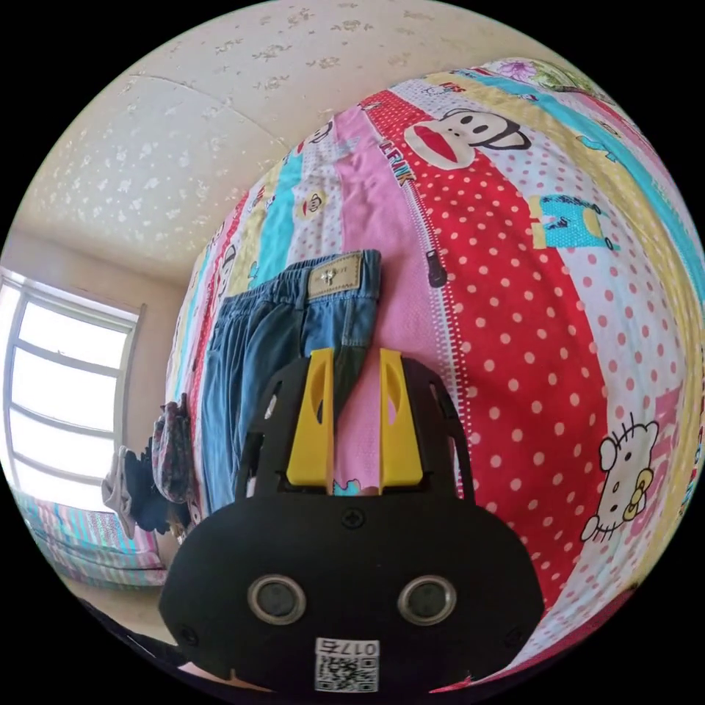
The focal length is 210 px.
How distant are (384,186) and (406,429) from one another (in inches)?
12.50

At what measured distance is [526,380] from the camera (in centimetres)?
10.3

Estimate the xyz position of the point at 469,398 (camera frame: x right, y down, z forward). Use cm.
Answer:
(8.3, 2.6, 12.6)

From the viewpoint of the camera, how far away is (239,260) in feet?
1.482

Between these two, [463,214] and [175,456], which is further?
[175,456]

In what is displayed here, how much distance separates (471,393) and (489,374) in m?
0.018

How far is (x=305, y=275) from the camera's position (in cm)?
24.3

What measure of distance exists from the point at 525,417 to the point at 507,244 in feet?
0.445

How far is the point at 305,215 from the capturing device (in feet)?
1.057

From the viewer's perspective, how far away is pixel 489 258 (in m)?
0.133

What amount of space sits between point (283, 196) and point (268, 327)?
0.378 meters

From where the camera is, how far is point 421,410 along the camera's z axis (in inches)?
3.17

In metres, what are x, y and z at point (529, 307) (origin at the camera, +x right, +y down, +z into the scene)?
(0.128, -0.037, 0.109)

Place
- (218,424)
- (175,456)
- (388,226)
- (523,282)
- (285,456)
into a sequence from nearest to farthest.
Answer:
(285,456) → (523,282) → (388,226) → (218,424) → (175,456)

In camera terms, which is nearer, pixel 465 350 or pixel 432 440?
pixel 432 440

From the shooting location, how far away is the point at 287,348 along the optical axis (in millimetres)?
236

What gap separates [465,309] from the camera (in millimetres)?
139

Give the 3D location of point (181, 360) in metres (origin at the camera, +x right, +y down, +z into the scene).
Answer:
(-0.717, 0.000, 0.710)

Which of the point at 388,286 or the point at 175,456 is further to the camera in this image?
the point at 175,456

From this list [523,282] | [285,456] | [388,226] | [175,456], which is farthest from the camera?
[175,456]

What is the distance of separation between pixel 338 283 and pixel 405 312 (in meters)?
0.076

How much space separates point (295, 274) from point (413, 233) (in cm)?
15.7

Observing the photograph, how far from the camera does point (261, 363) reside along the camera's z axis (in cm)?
22.7
